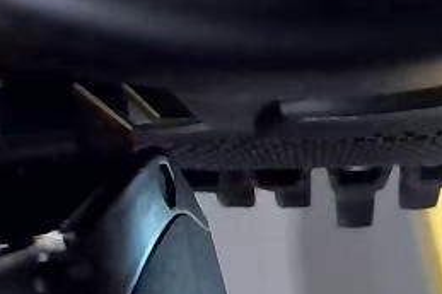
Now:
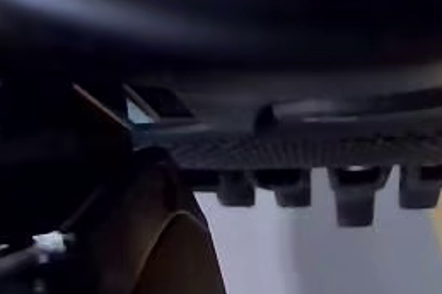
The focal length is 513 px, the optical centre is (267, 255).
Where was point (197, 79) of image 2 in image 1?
on the gripper
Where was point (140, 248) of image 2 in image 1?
on the gripper
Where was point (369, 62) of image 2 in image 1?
on the gripper
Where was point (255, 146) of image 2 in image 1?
on the gripper
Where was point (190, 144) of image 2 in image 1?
on the gripper
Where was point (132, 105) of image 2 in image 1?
on the gripper
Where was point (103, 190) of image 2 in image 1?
on the gripper
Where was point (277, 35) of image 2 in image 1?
on the gripper
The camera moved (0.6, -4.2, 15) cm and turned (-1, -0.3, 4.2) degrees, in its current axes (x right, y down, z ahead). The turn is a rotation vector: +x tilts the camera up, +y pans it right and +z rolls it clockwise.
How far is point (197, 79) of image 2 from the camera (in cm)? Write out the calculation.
Same point in image 1: it moves with the camera, so can't triangulate
Estimated depth ≈ 6.1 cm
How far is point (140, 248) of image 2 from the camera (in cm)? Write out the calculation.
Same point in image 1: it moves with the camera, so can't triangulate
Estimated depth ≈ 6.2 cm
